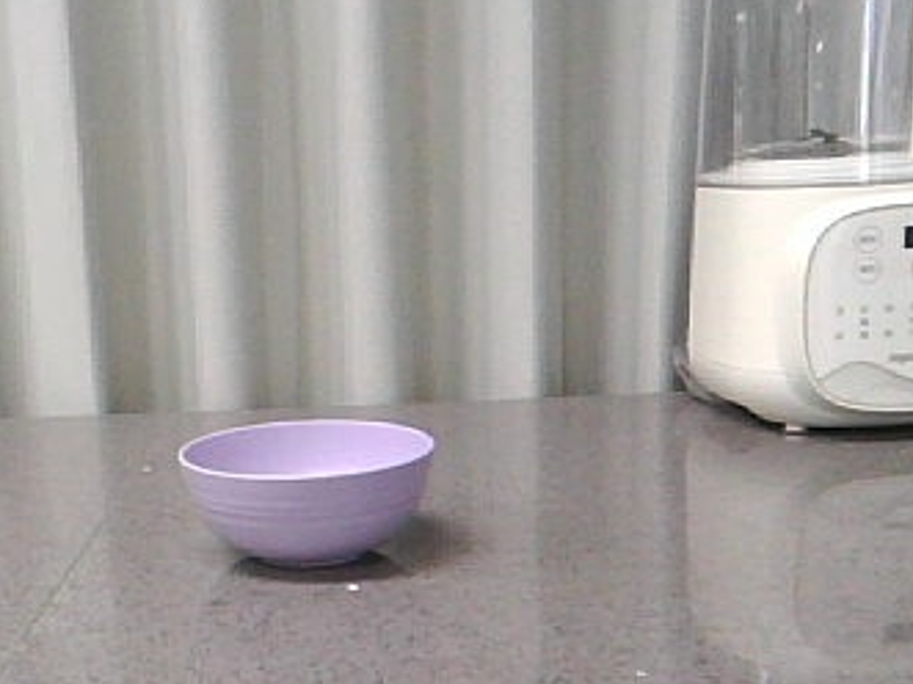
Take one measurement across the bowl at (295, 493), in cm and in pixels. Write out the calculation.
True size ≈ 11.4 cm
Opposite edges: (191, 493), (420, 493)
Size in the image = 420 - 191 = 229 px
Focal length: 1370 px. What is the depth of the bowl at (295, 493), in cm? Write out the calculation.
Depth = focal length · true size / size in the image = 1370 · 11.4 / 229 = 68.2 cm
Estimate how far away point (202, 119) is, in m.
1.084
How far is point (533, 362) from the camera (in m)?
1.113
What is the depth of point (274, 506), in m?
0.657
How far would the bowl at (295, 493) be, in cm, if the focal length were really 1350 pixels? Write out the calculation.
Depth = focal length · true size / size in the image = 1350 · 11.4 / 229 = 67.2 cm
